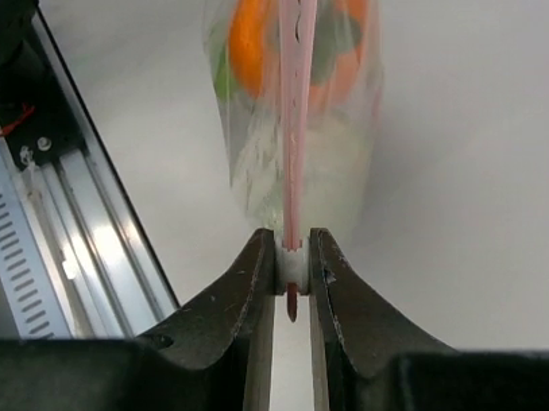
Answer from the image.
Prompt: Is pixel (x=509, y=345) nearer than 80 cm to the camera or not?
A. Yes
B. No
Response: A.

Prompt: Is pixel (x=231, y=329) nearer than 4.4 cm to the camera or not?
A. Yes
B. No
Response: B.

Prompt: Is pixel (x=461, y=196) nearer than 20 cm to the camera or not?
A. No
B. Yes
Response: A.

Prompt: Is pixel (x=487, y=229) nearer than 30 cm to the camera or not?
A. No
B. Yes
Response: A.

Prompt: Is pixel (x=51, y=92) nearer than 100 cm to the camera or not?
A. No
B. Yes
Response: B.

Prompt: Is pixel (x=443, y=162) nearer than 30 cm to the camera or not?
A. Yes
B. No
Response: B.

